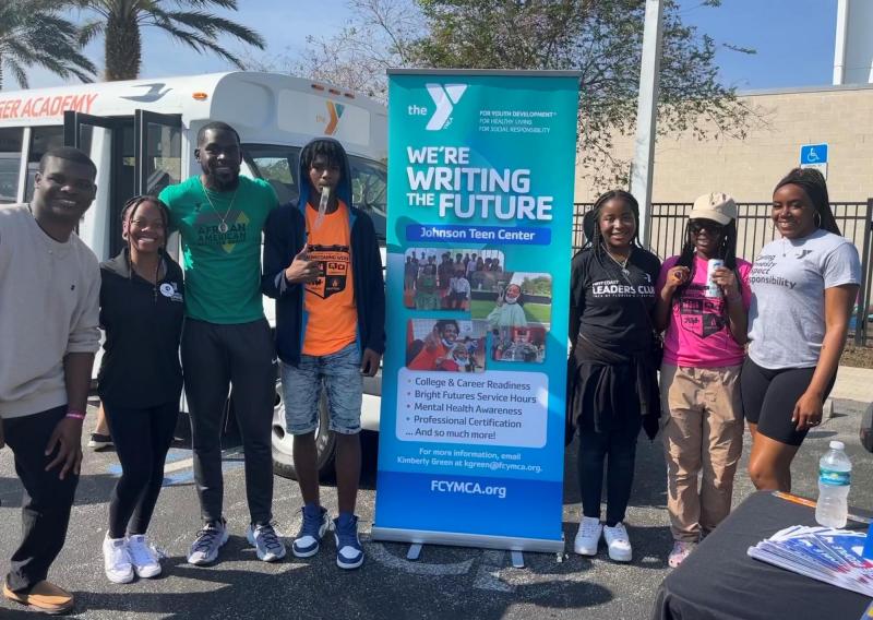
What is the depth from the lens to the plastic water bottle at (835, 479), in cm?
236.5
